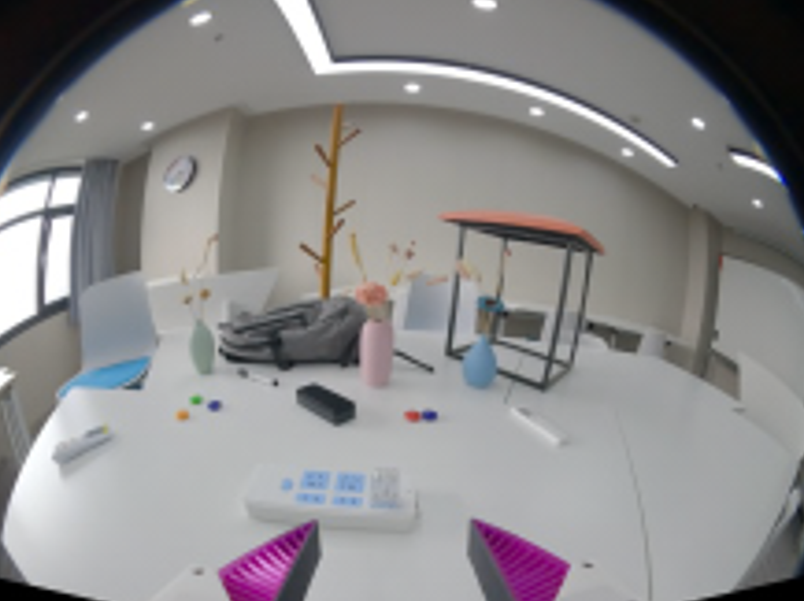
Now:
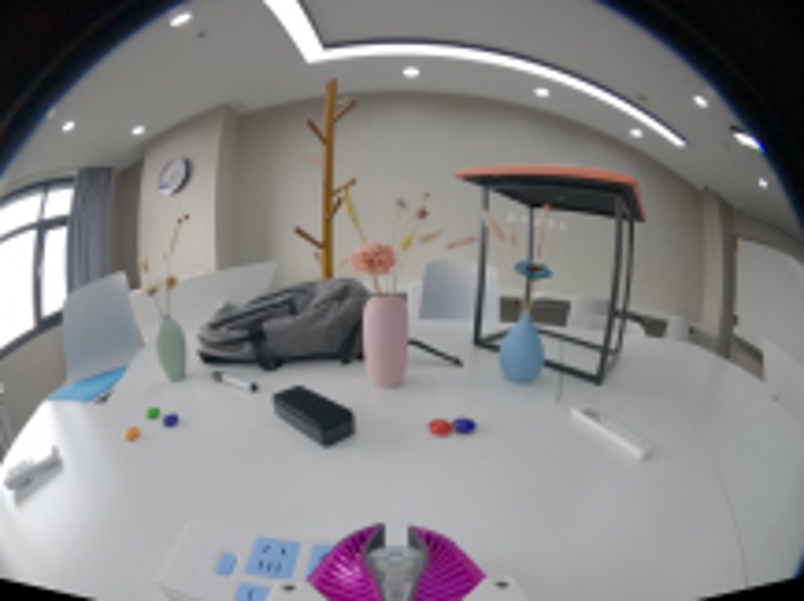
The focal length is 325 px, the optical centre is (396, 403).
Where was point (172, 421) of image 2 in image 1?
[216, 406]
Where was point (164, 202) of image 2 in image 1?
[170, 199]
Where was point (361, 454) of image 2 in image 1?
[359, 431]
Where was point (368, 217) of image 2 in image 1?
[362, 226]
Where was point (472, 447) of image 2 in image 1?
[434, 430]
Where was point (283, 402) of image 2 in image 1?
[306, 395]
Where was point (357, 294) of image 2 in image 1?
[355, 313]
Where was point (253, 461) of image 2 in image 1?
[287, 433]
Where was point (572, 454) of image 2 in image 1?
[503, 438]
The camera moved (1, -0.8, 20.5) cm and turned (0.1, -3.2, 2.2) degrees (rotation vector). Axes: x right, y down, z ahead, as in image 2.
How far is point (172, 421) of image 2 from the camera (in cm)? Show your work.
Same point in image 1: (216, 406)
Lens distortion: too large to triangulate
Depth ≈ 42.2 cm
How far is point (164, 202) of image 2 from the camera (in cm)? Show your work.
Same point in image 1: (170, 199)
Lens distortion: too large to triangulate
Depth ≈ 184.6 cm
